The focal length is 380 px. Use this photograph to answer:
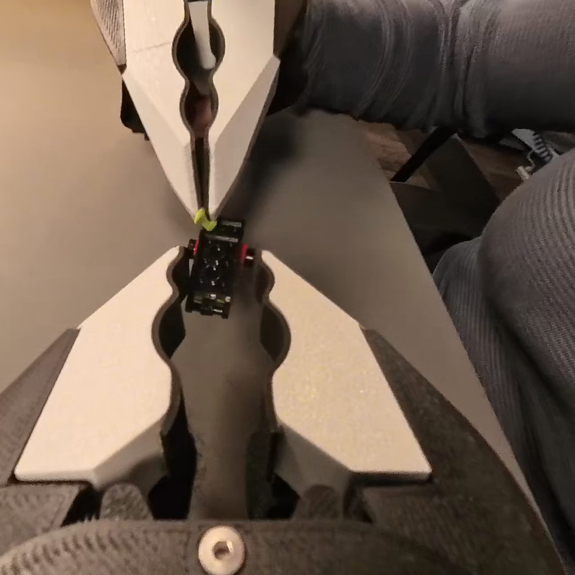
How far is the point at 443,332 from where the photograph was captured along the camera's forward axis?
10.19 inches

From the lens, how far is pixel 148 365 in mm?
80

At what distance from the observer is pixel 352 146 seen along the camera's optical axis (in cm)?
33.7

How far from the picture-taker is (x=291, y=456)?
0.234 feet

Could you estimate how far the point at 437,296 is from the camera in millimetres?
276

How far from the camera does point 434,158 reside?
7.032ft

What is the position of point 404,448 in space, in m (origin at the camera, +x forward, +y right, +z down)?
(0.071, 0.020, 0.028)

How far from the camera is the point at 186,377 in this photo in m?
0.16

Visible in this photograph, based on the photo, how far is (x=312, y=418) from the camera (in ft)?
0.24

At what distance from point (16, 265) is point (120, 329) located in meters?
0.10

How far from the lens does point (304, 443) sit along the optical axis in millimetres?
69

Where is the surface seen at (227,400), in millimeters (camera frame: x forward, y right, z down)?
(164, -27, 49)

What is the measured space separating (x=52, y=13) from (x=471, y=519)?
0.35 m

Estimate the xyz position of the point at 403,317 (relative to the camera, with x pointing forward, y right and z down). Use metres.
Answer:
(0.249, 0.068, 0.019)

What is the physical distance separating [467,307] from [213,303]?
260mm

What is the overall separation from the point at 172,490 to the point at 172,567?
10.1cm
